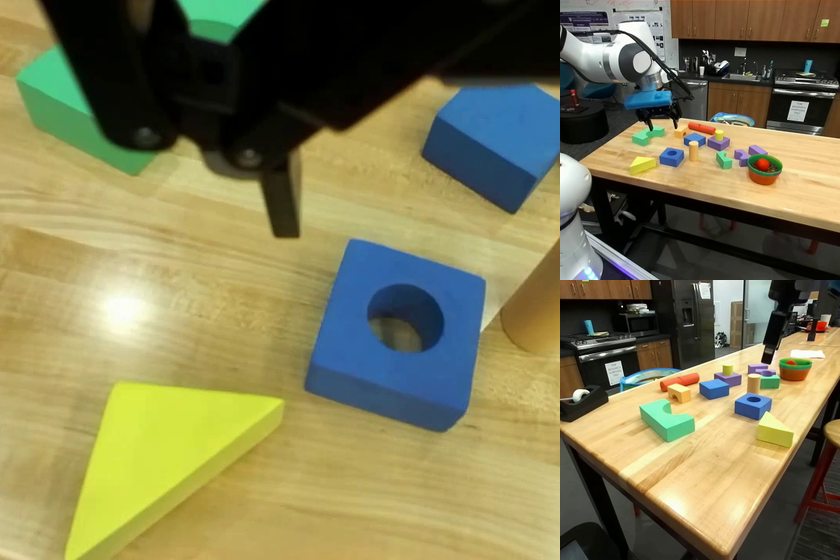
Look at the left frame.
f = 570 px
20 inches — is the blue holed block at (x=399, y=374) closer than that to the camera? Yes
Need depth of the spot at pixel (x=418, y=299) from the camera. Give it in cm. Around 23.4 centimetres
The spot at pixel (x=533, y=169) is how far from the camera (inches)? Around 10.7 inches
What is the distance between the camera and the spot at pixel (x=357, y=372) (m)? Around 0.208 metres
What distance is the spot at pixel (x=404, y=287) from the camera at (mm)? Around 230 millimetres
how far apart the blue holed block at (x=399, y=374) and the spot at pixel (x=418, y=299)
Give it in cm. Around 4.0 centimetres
